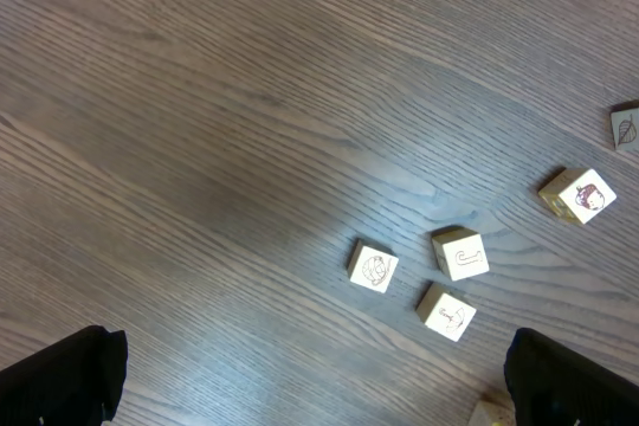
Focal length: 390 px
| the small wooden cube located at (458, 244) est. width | 0.033 meters |
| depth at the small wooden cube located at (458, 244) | 0.289 meters |
